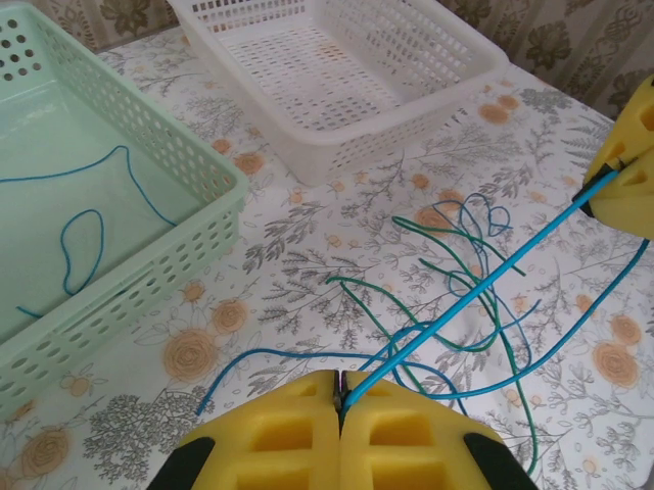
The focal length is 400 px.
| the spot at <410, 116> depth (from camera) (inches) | 13.3 |
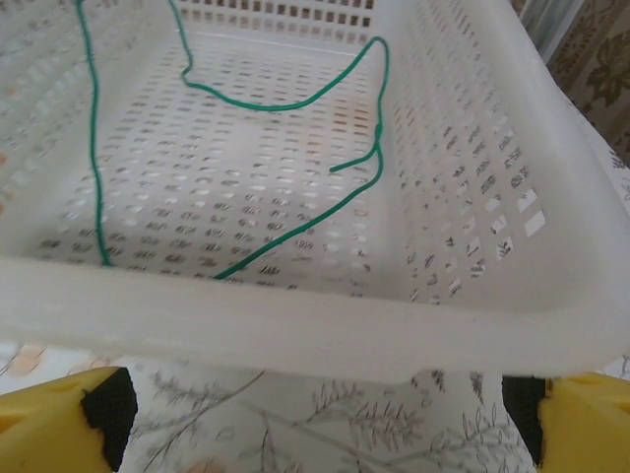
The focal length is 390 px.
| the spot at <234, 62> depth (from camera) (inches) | 12.5 |
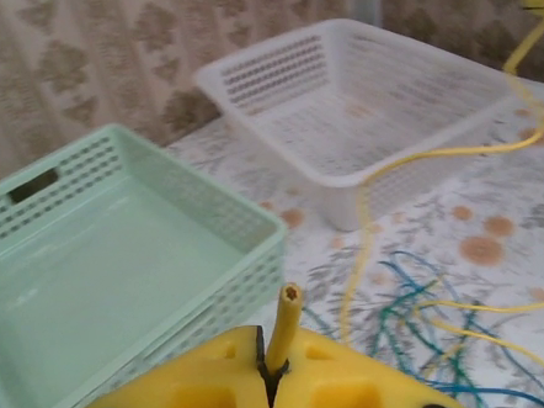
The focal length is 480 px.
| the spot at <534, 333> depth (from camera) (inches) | 15.8 |
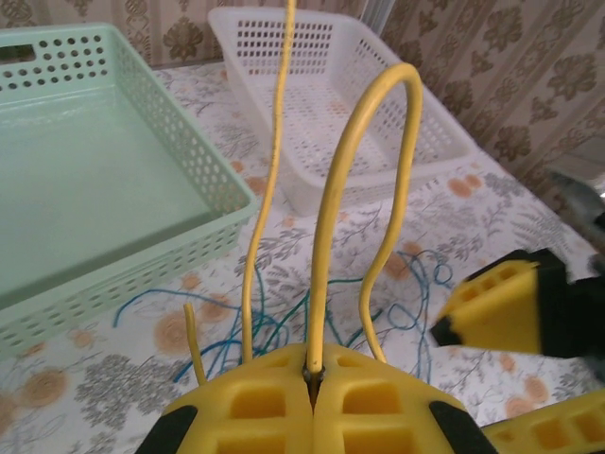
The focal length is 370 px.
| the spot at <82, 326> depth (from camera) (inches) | 12.6 |
